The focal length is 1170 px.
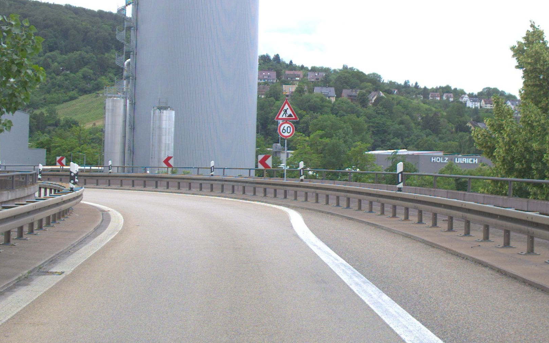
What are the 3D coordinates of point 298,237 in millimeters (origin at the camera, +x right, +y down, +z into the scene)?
(460, 1268, 22596)

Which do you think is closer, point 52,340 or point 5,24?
point 52,340

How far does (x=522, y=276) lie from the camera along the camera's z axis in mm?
14558

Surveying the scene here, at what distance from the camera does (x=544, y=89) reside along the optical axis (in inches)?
1218

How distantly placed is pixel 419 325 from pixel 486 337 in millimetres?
804

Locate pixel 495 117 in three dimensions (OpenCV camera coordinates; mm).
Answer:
(6280, -1528, 33347)

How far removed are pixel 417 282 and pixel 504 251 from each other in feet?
13.6

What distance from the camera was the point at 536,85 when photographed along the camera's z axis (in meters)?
30.9

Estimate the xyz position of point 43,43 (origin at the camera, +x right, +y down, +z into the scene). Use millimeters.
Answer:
(-2881, -1592, 14535)

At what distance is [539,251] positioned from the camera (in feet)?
55.5

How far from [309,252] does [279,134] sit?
870 inches

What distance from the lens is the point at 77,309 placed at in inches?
456

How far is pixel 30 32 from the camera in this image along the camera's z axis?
47.6 feet

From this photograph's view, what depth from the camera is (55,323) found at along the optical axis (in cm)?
1047

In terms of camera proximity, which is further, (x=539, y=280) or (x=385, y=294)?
(x=539, y=280)

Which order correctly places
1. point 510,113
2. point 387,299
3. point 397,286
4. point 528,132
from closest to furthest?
point 387,299 → point 397,286 → point 528,132 → point 510,113

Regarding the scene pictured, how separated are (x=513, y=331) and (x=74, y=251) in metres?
9.19

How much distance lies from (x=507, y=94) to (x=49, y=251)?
1889 centimetres

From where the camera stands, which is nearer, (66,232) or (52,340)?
(52,340)

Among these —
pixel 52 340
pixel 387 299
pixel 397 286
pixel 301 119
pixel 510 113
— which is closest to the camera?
pixel 52 340

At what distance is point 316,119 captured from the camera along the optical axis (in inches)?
1604

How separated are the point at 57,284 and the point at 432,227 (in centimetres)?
1176

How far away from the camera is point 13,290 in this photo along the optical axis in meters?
12.8
